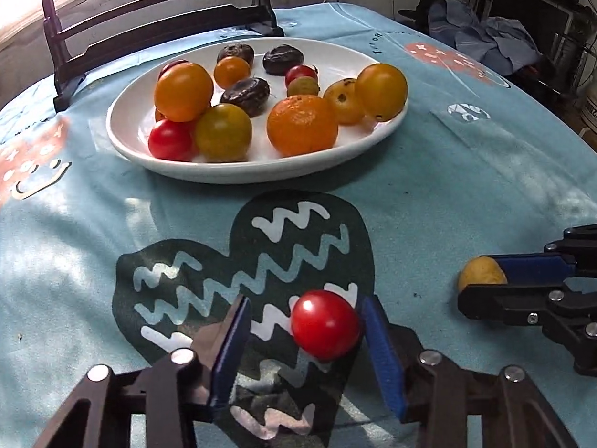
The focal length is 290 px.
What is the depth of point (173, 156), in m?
0.175
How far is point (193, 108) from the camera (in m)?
0.160
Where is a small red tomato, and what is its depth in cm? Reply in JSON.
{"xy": [325, 323], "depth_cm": 11.1}
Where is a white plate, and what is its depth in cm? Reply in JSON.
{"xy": [131, 113], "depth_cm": 21.3}
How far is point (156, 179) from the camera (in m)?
0.185
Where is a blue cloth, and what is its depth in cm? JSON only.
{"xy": [108, 264], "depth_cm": 14.3}
